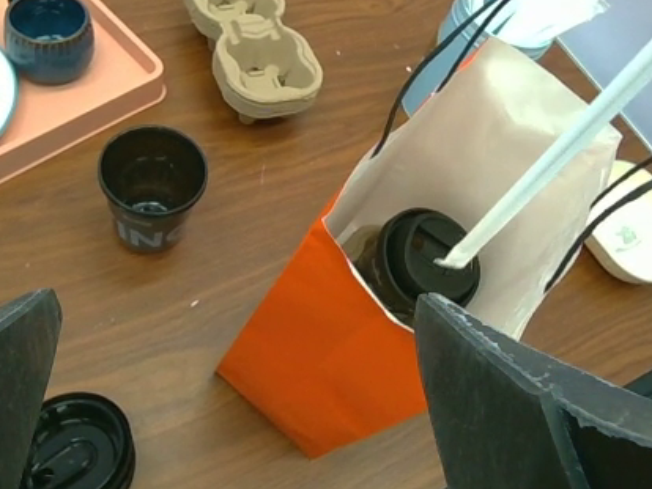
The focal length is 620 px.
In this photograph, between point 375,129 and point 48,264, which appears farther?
point 375,129

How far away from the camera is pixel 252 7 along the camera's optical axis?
705mm

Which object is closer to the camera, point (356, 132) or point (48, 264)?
point (48, 264)

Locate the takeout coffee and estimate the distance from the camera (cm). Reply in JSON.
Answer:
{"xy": [422, 266], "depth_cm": 48.1}

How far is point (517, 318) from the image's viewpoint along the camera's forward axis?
0.329 m

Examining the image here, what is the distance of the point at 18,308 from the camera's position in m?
0.123

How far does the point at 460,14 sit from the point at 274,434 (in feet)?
1.475

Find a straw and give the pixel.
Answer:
[589, 113]

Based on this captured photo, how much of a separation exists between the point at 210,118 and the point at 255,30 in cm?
10.7

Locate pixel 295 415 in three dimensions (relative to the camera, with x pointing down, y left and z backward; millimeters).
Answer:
(129, 24, -472)

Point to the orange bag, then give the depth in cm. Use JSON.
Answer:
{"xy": [322, 365], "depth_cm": 39.7}

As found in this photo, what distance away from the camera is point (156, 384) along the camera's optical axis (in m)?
0.505

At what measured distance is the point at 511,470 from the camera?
3.86 inches

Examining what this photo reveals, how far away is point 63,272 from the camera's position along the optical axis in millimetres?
524

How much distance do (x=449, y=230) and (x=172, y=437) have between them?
10.91 inches

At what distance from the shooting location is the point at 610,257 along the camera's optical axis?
683mm

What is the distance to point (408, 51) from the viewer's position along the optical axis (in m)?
0.801

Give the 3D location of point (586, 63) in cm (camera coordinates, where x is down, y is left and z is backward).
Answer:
(-27.8, -39.7, -95.7)

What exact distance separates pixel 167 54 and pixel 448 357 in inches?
25.06
